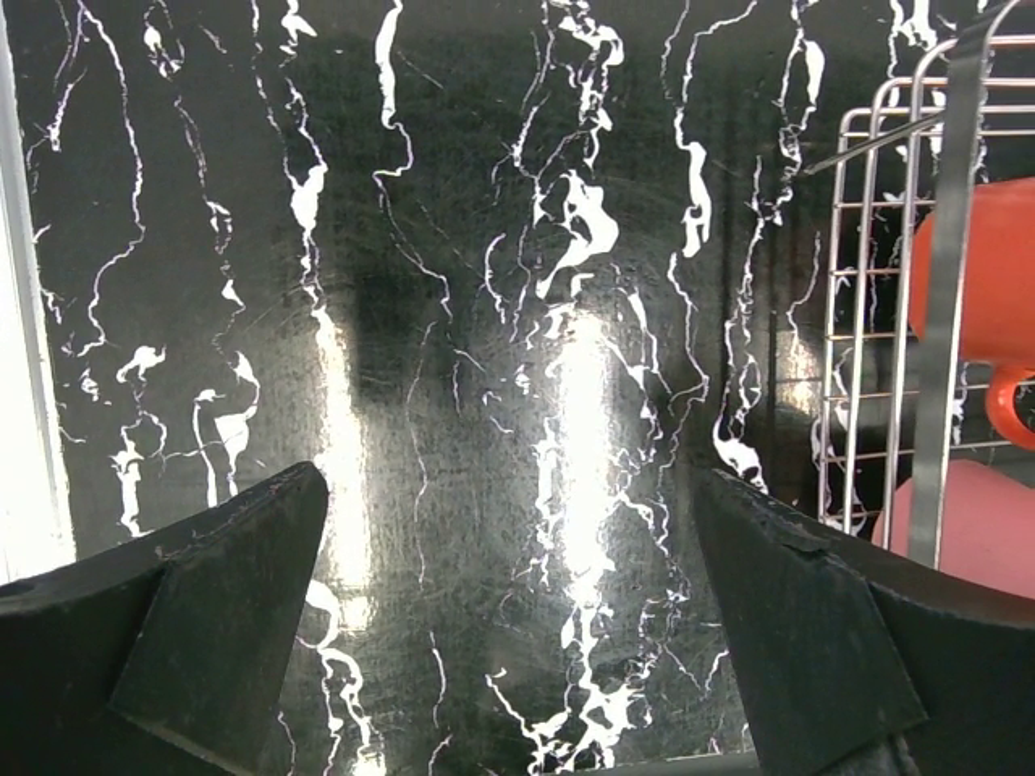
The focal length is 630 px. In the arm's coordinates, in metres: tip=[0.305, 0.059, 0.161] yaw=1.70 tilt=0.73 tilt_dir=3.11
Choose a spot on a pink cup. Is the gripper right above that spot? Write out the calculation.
Pink cup: at (990, 510)
Spot straight below the gripper: (467, 389)
Gap right in the image ≈ 0.218 m
Gap up in the image ≈ -0.044 m
Image right, in the arm's axes = (cos(yaw), sin(yaw)) = (cos(1.70), sin(1.70)) = (-0.129, 0.992)
Image up, in the arm's axes = (-sin(yaw), cos(yaw)) = (-0.992, -0.129)
Move = gap right × image right + gap up × image up = 0.218 × (-0.129, 0.992) + (-0.044) × (-0.992, -0.129) = (0.016, 0.222) m
Target = tip + move = (0.305, 0.059) + (0.016, 0.222) = (0.321, 0.281) m
Distance to move = √(0.016² + 0.222²) = 0.223 m
Lined up (within 0.02 m)? 0.223 ≥ 0.02, so no
